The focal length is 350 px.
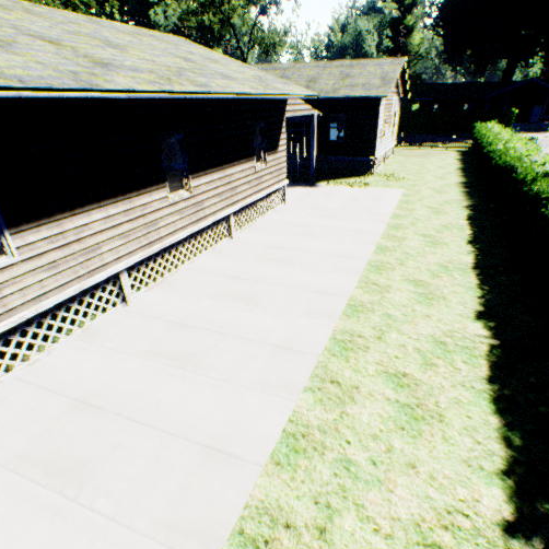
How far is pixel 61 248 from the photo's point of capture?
22.8 ft

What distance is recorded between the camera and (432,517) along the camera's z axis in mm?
3840

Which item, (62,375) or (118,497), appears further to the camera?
(62,375)

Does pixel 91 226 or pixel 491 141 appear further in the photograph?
pixel 491 141

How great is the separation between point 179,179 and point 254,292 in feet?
35.3

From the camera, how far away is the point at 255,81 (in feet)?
40.2

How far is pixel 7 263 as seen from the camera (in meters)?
6.09

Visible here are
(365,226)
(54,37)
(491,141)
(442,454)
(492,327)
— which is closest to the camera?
(442,454)

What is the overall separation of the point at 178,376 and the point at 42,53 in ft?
20.0

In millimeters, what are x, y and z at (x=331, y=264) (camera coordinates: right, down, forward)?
(1753, -282, 10502)

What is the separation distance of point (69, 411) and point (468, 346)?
7.27 metres

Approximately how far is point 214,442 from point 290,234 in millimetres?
9060

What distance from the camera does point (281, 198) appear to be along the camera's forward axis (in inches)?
650

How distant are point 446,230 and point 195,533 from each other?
1262 cm

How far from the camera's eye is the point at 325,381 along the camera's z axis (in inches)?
236

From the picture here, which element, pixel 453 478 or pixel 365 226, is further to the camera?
pixel 365 226

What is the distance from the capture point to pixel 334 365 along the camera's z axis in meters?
6.35

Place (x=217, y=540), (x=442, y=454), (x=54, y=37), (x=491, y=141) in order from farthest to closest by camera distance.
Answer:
(x=491, y=141), (x=54, y=37), (x=442, y=454), (x=217, y=540)

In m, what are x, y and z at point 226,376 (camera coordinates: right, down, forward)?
(-0.84, 1.85, 6.21)

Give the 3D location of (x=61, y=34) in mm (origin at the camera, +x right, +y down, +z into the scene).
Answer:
(-4742, -5347, 8526)

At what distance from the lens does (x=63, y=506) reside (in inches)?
167

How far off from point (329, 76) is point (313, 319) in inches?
843

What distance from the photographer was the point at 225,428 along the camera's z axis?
17.0 ft
